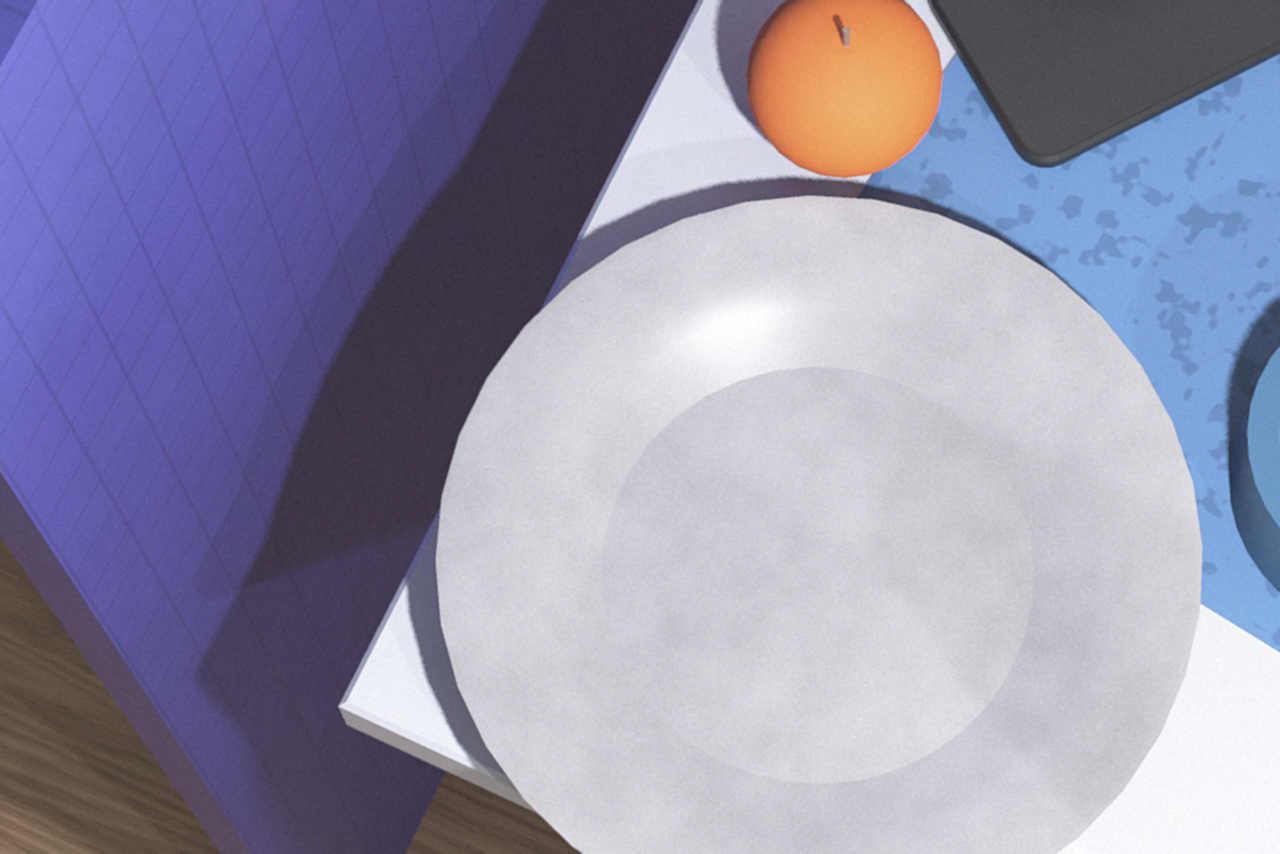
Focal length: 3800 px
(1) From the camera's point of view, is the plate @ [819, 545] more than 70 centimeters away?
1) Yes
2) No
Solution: 1
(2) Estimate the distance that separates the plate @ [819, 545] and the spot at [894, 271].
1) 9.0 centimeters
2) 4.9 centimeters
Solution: 1
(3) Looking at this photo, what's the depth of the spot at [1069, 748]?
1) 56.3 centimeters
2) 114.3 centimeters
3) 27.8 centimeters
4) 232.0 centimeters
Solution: 2
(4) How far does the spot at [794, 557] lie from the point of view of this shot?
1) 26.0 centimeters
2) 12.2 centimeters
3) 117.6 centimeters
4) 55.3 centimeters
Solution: 3
